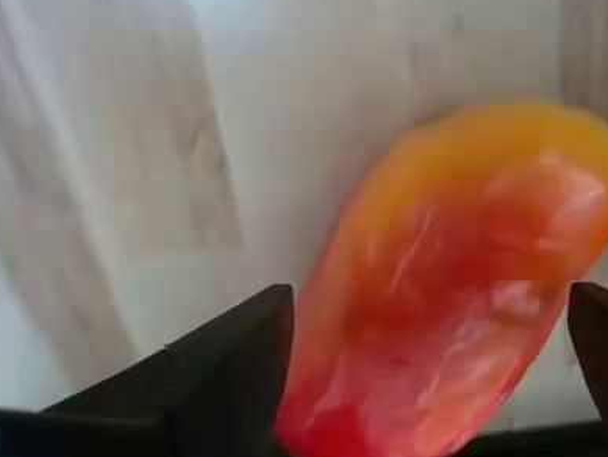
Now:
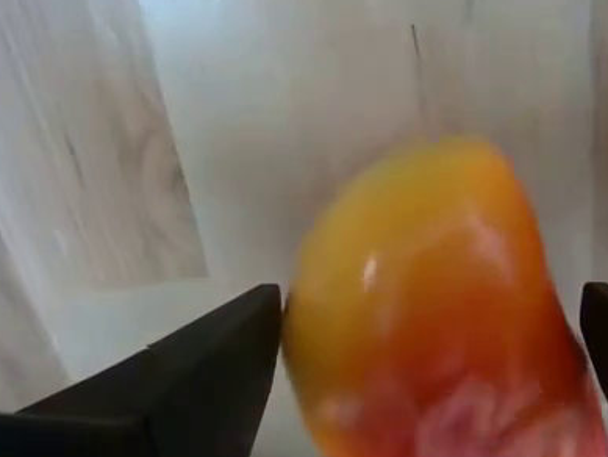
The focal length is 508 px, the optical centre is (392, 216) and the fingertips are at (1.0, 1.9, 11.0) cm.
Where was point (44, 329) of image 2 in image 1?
[110, 287]
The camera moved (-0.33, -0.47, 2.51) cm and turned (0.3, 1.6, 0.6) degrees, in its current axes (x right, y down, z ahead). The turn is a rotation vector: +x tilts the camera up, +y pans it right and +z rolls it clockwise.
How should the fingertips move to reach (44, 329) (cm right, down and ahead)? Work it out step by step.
Match in image 1: (110, 287)
Lens distortion: small
Corrected for the turn = (110, 287) rotated by (-0.3, -1.6, -0.6) degrees = (92, 294)
Disparity in x = 92 - 44 = 48 px
Pixels from centre = 92 - 392 = -300 px
Depth = (focal length * move right - pixels from centre * move ahead) / disparity = (508 * (-0.33) - (-300) * 2.51) / 48 = (-167.64 - (-753)) / 48 = 585.36 / 48 = 12.2 cm
Right of the camera: about -8.5 cm
Down from the camera: about 2.8 cm
From the fingertips = (right, down, depth) - fingertips = (-8.5, 2.8, 12.2) - (1.0, 1.9, 11.0) = (-9.5, 0.9, 1.2) cm
Between the fingers? no
